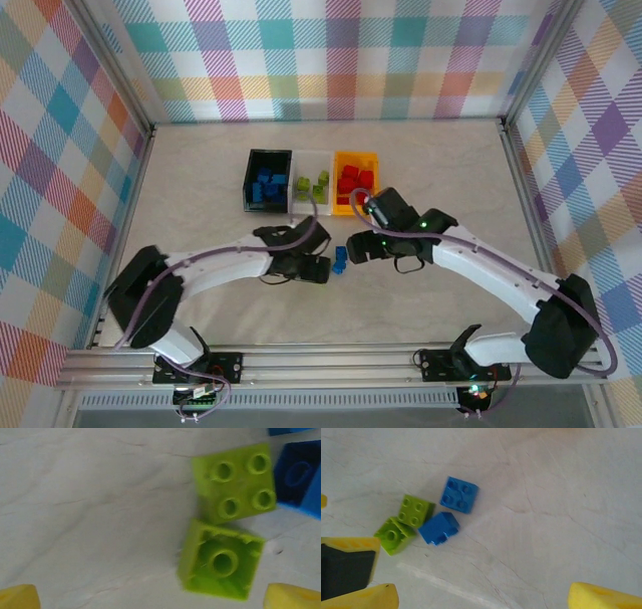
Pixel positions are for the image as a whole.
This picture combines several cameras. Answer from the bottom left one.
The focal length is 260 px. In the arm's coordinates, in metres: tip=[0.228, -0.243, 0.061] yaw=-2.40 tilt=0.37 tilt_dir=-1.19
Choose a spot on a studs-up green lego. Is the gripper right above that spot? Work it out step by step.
Studs-up green lego: pixel (236, 482)
Going straight down, the gripper lands at: (139, 559)
Offset right in the picture ≈ 0.040 m
Offset up in the picture ≈ 0.041 m
Picture right, in the arm's axes = (cos(yaw), sin(yaw)) = (cos(-2.40), sin(-2.40)) = (-0.737, -0.675)
Picture up, in the arm's axes = (-sin(yaw), cos(yaw)) = (0.675, -0.737)
Move = offset right * picture right + offset up * picture up = 0.040 * (-0.737, -0.675) + 0.041 * (0.675, -0.737) = (-0.002, -0.057) m
Goal = tip + move = (0.228, -0.243) + (-0.002, -0.057) = (0.226, -0.300) m
Distance to move = sqrt((-0.002)^2 + (-0.057)^2) = 0.057 m
Lined up (within 0.02 m)? 0.057 >= 0.02, so no
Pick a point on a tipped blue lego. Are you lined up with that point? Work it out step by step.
Tipped blue lego: pixel (316, 478)
Going straight down, the gripper lands at: (139, 559)
Offset right in the picture ≈ 0.070 m
Offset up in the picture ≈ 0.042 m
Picture right, in the arm's axes = (cos(yaw), sin(yaw)) = (cos(-2.40), sin(-2.40)) = (-0.737, -0.675)
Picture up, in the arm's axes = (-sin(yaw), cos(yaw)) = (0.675, -0.737)
Move = offset right * picture right + offset up * picture up = 0.070 * (-0.737, -0.675) + 0.042 * (0.675, -0.737) = (-0.023, -0.078) m
Goal = tip + move = (0.228, -0.243) + (-0.023, -0.078) = (0.205, -0.321) m
Distance to move = sqrt((-0.023)^2 + (-0.078)^2) = 0.081 m
Lined up (within 0.02 m)? 0.081 >= 0.02, so no
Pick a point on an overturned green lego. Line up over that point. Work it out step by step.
Overturned green lego: pixel (221, 561)
Going straight down, the gripper lands at: (139, 559)
Offset right in the picture ≈ 0.037 m
Offset up in the picture ≈ 0.003 m
Picture right, in the arm's axes = (cos(yaw), sin(yaw)) = (cos(-2.40), sin(-2.40)) = (-0.737, -0.675)
Picture up, in the arm's axes = (-sin(yaw), cos(yaw)) = (0.675, -0.737)
Move = offset right * picture right + offset up * picture up = 0.037 * (-0.737, -0.675) + 0.003 * (0.675, -0.737) = (-0.025, -0.027) m
Goal = tip + move = (0.228, -0.243) + (-0.025, -0.027) = (0.203, -0.270) m
Distance to move = sqrt((-0.025)^2 + (-0.027)^2) = 0.037 m
Lined up to begin with (within 0.02 m)? 0.037 >= 0.02, so no
